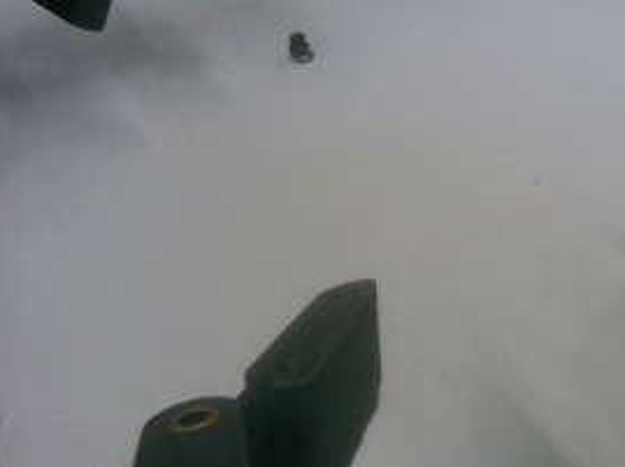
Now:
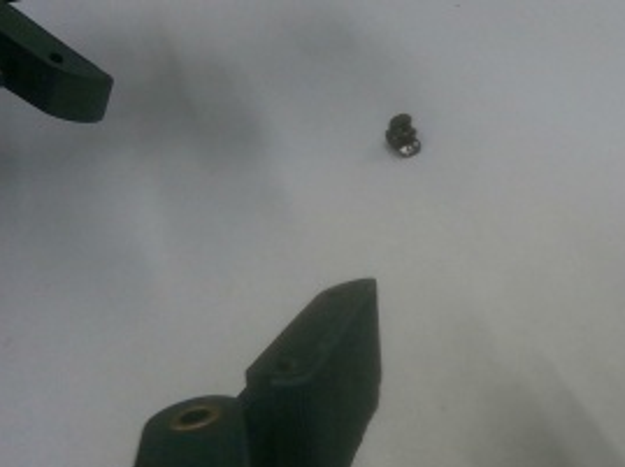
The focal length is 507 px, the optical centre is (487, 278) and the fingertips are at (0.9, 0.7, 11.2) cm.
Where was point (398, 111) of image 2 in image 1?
[294, 30]
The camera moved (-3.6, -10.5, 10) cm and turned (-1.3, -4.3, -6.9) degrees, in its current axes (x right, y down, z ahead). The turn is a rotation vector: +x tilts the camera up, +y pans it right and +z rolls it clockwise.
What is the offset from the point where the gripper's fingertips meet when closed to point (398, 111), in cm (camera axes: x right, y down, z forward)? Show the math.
In image 1: (294, 30)
Lens distortion: small
With the camera's turn undone = (294, 30) rotated by (1.3, 4.3, 6.9) degrees = (366, 3)
Shift in y = 3 − 111 = -108 px
Pixels from centre = 3 − 278 = -275 px
Depth = (focal length × move down − pixels from centre × move ahead) ÷ shift = (507 × (-10.5) − (-275) × 10) ÷ (-108) = (-5323.5 − (-2750)) ÷ (-108) = -2573.5 ÷ (-108) = 23.8 cm
Right of the camera = (x − centre x) × depth ÷ focal length = (398 − 487) × 23.8 ÷ 507 = -4.2 cm
Down from the camera = (y − centre y) × depth ÷ focal length = (111 − 278) × 23.8 ÷ 507 = -7.8 cm
Offset = (right, down, depth) − fingertips = (-4.2, -7.8, 23.8) − (0.9, 0.7, 11.2) = (-5.1, -8.5, 12.6) cm
Between the fingers? no
